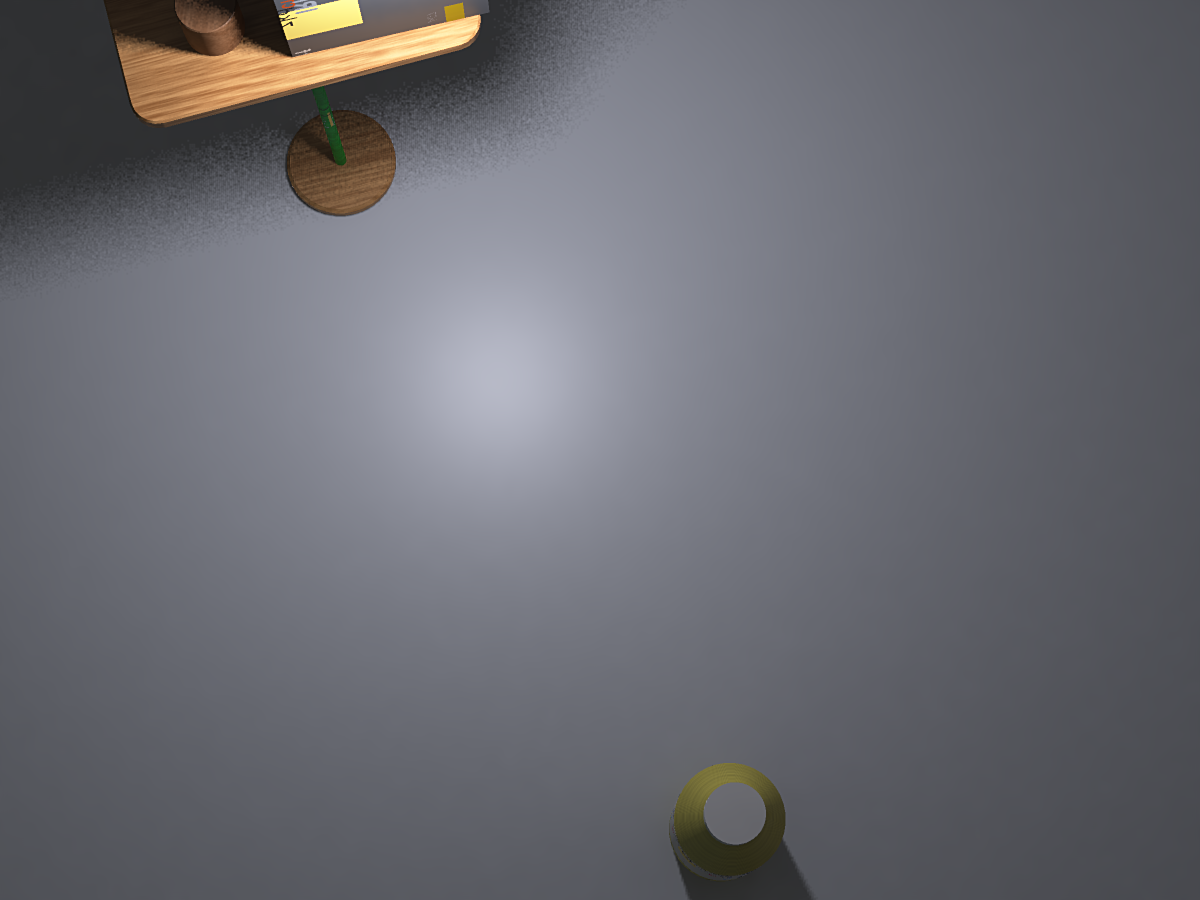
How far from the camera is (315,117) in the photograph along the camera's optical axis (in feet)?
4.492

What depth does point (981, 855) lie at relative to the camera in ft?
4.223

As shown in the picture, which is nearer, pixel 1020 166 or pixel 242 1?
pixel 242 1

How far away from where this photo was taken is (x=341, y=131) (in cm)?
136.6

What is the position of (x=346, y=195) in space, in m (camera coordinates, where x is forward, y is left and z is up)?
(1.358, 0.146, 0.146)

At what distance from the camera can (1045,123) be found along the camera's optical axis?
137.6 cm

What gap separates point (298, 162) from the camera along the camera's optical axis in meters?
1.362

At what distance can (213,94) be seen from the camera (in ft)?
3.682

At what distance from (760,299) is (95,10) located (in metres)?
0.427

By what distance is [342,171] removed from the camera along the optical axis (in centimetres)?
136.1

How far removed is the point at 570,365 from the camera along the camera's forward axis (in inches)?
52.95

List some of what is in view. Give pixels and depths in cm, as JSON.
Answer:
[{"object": "bottle", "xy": [727, 822], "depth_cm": 114.9}]

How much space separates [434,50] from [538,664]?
0.361m

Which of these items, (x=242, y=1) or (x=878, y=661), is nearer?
(x=242, y=1)

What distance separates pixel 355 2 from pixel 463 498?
340 millimetres

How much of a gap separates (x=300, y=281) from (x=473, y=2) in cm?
28.9

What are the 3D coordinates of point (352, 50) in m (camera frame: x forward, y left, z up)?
(1.127, 0.118, 0.191)
